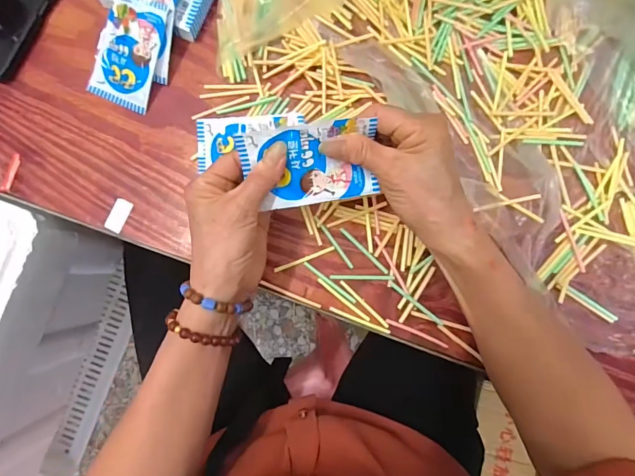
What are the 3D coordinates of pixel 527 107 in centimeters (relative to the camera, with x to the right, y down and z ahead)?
(20.8, -13.1, 40.5)

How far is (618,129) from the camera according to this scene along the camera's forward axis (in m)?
0.403

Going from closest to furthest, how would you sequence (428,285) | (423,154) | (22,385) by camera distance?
1. (423,154)
2. (428,285)
3. (22,385)

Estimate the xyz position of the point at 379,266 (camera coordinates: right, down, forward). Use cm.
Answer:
(5.9, 2.7, 38.8)

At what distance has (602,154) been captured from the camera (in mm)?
398

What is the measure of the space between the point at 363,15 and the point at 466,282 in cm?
29.0

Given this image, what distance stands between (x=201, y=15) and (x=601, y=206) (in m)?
0.434

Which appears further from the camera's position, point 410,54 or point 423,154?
point 410,54

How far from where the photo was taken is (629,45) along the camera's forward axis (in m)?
0.394

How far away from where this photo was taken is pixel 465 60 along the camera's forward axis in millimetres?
408

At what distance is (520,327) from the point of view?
0.953 ft

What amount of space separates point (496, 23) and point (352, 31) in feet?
0.470

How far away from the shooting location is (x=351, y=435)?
393 millimetres

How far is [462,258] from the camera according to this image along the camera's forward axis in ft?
0.941

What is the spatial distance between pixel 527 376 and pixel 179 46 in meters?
0.434

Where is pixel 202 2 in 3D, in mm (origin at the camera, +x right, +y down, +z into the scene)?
(-116, -235, 393)

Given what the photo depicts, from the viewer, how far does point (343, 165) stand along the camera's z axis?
312 millimetres

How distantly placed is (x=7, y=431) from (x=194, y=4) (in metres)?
0.509

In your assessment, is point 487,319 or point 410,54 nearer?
point 487,319

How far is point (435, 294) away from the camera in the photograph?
38.9 centimetres

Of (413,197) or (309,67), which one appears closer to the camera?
(413,197)

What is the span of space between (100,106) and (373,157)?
0.968ft

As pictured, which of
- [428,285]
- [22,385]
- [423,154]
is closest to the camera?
[423,154]
